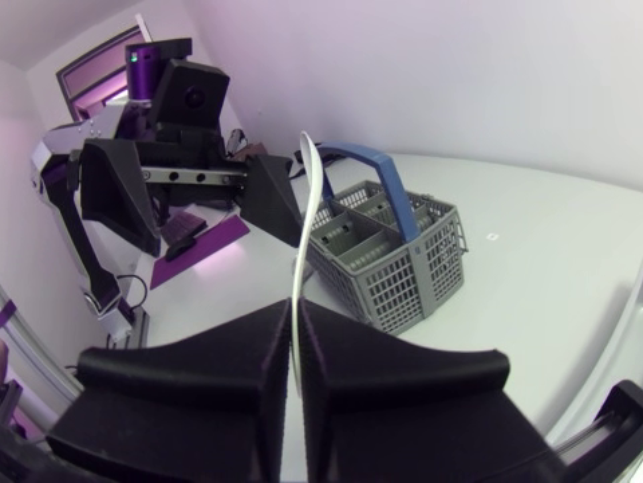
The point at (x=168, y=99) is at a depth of 16.9 cm.
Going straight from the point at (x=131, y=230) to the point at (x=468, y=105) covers 74.7 cm.
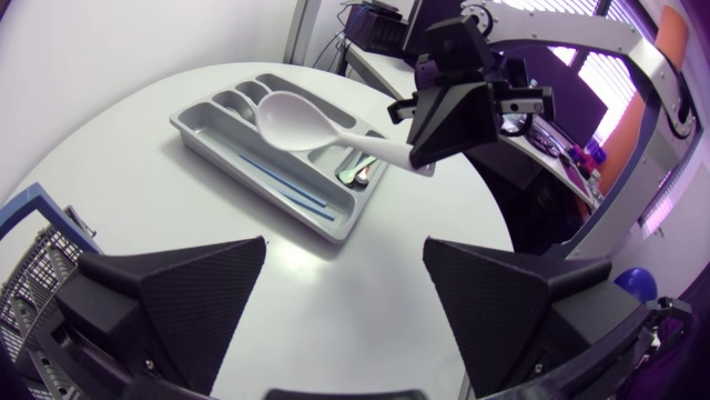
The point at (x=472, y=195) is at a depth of 54.0 cm.
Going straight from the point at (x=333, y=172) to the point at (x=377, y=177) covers 8.5 cm.
